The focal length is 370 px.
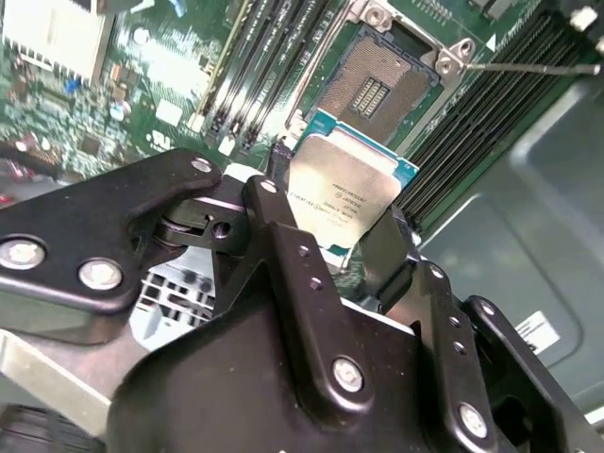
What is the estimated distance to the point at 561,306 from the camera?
0.158m

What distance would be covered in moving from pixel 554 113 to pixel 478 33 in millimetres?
67

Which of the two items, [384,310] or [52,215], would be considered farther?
[384,310]

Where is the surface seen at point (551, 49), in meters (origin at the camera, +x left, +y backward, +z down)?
(-0.129, -0.190, -0.090)

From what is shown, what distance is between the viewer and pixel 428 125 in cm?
21.8

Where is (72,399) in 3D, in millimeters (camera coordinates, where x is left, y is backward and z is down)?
(35, -57, 27)

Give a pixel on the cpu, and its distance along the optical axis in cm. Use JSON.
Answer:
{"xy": [343, 189], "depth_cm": 14.4}

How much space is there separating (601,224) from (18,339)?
0.204 m

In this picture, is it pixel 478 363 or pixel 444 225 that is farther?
pixel 444 225

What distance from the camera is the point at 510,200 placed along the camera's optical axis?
0.689 ft

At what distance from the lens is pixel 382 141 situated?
0.223 metres

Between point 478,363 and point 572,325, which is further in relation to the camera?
point 572,325

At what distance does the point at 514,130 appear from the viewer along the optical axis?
218 millimetres

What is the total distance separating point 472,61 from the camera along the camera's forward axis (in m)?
0.197

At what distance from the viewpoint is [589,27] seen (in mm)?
172

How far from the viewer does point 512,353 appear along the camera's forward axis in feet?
0.327

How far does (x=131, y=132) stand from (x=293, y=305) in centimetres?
19.8

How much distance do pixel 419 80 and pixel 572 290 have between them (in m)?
0.126
